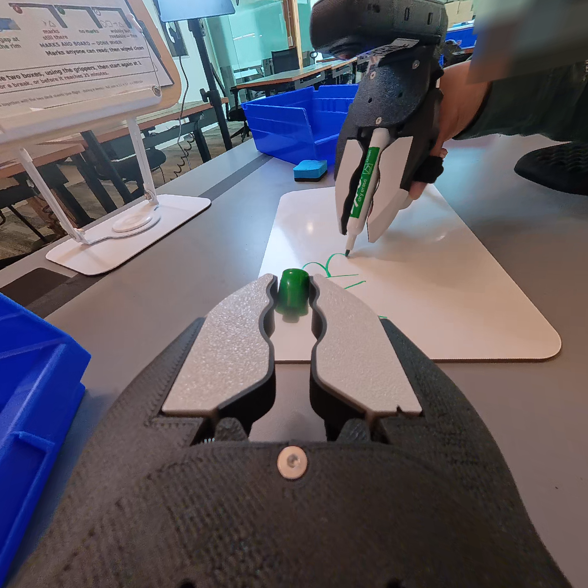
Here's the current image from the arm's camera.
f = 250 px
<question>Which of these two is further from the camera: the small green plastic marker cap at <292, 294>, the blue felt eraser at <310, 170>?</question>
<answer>the blue felt eraser</answer>
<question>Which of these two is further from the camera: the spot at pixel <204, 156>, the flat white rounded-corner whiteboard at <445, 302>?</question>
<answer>the spot at pixel <204, 156></answer>
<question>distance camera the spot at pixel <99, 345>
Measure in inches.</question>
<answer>roughly 9.0 in</answer>
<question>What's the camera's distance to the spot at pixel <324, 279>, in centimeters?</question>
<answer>roughly 12.0 cm</answer>
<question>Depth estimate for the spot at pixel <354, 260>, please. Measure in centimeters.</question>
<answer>roughly 26.3 cm</answer>
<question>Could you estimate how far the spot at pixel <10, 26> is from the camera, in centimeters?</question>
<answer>roughly 24.1 cm</answer>
